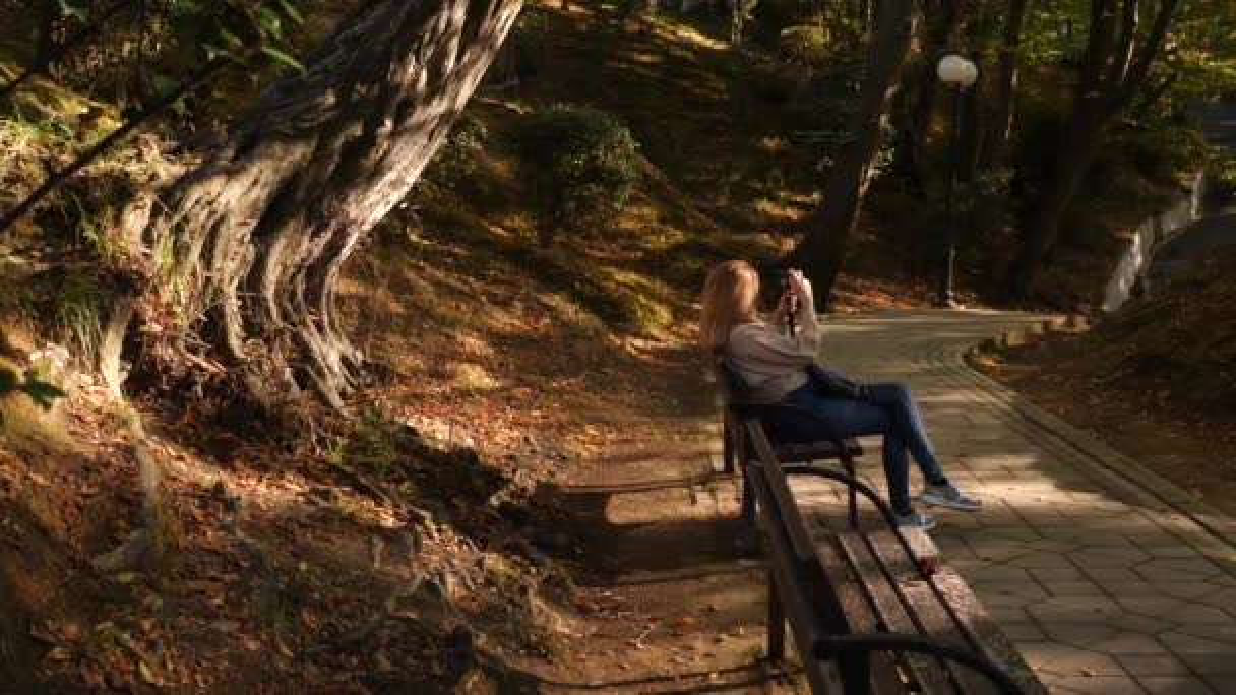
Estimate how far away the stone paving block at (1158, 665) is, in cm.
482.8
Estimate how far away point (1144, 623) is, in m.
5.285
